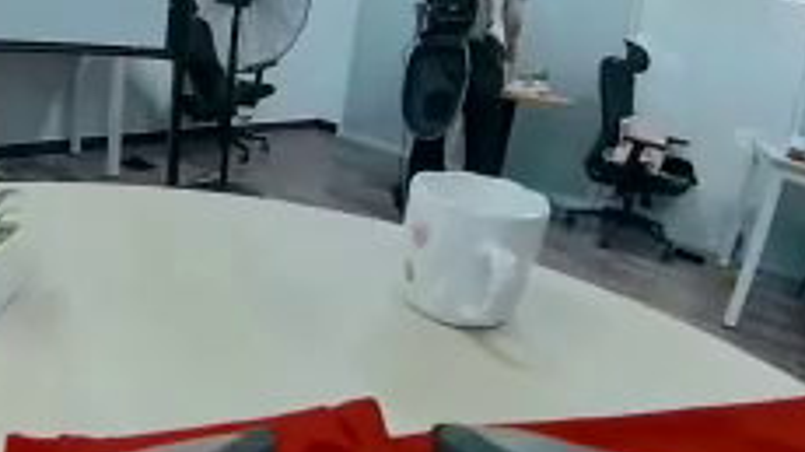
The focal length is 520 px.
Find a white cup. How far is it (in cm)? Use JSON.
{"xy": [470, 229], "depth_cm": 31.7}
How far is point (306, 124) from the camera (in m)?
4.463
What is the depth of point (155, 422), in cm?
22.3
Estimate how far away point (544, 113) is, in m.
3.449
